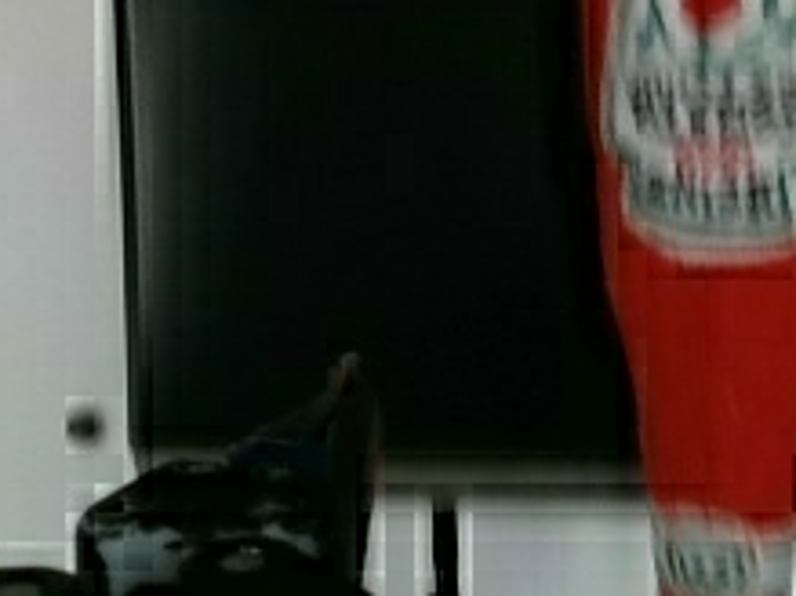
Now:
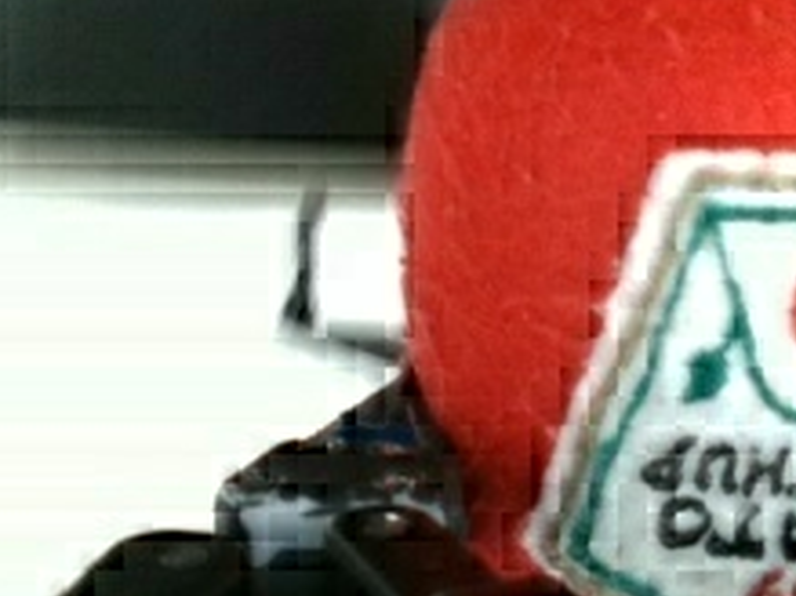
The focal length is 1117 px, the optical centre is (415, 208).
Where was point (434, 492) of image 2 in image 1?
on the gripper
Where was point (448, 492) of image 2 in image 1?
on the gripper
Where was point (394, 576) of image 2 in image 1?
on the gripper
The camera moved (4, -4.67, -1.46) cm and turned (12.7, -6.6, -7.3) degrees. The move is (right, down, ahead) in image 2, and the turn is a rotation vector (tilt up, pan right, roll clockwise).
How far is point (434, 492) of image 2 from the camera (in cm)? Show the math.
Match in image 1: it moves with the camera, so can't triangulate
Estimated depth: about 11.8 cm
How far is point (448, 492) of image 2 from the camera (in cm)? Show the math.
Match in image 1: it moves with the camera, so can't triangulate
Estimated depth: about 12.0 cm
